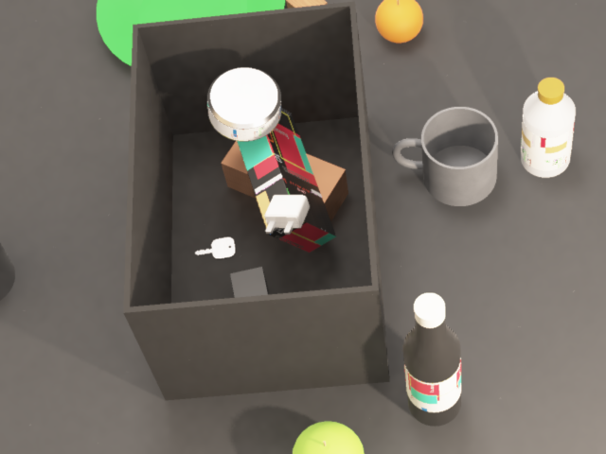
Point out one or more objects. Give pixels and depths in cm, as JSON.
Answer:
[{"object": "bottle", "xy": [432, 364], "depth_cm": 136.1}]

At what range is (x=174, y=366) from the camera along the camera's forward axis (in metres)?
1.463

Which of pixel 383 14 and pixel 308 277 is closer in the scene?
pixel 308 277

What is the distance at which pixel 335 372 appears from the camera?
1.493 metres

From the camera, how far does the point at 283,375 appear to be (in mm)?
1493

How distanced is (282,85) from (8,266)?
40.3 cm

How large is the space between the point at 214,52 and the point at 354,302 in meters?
0.404

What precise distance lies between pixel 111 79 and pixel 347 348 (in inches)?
22.49

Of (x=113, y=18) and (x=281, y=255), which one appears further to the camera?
(x=113, y=18)

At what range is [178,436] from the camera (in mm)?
1514

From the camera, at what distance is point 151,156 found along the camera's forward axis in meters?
1.556

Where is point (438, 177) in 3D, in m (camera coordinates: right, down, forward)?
(0.163, -0.059, 1.592)

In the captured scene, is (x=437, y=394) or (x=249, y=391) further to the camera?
(x=249, y=391)

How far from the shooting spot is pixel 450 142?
166.6 cm

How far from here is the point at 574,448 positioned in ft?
4.778

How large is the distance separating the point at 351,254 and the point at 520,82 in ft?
1.086

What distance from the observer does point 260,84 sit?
5.031 feet

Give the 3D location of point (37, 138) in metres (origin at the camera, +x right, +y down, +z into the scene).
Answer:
(-0.350, -0.117, 1.755)
